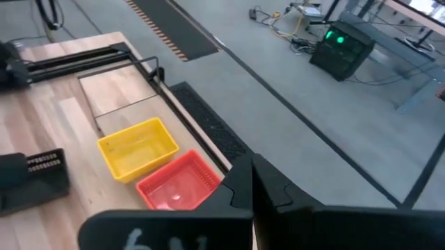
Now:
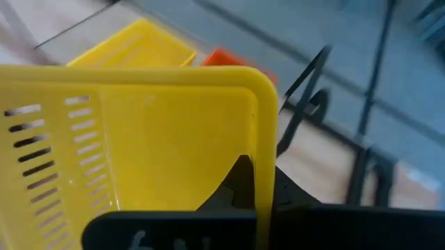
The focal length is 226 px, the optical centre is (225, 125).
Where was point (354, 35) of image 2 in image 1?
[403, 137]
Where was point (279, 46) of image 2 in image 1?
[315, 131]
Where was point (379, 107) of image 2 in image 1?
hidden
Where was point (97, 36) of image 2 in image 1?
[132, 118]
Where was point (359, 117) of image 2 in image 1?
hidden
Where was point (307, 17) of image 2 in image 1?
[353, 109]
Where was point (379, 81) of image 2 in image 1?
[423, 193]
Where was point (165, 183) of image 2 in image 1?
hidden
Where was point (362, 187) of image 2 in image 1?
out of view
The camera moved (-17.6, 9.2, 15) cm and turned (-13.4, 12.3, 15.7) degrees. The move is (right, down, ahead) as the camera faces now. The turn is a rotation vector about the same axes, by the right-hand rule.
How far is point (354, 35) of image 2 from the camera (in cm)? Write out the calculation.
Same point in image 1: (403, 137)
Lens distortion: small
Corrected for the turn = (403, 137) rotated by (13.4, -12.3, -15.7) degrees = (330, 48)
Shift in x = 330 − 354 = -24 px
Pixels from centre = 330 − 225 = 105 px
Depth = (focal length × move right − pixels from centre × move ahead) / shift = (226 × (-17.6) − 105 × 15) / (-24) = (-3977.6 − 1575) / (-24) = -5552.6 / (-24) = 231.4 cm
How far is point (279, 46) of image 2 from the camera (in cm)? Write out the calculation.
Same point in image 1: (315, 131)
Lens distortion: small
Corrected for the turn = (315, 131) rotated by (13.4, -12.3, -15.7) degrees = (256, 61)
Shift in x = 256 − 279 = -23 px
Pixels from centre = 256 − 225 = 31 px
Depth = (focal length × move right − pixels from centre × move ahead) / shift = (226 × (-17.6) − 31 × 15) / (-23) = (-3977.6 − 465) / (-23) = -4442.6 / (-23) = 193.2 cm
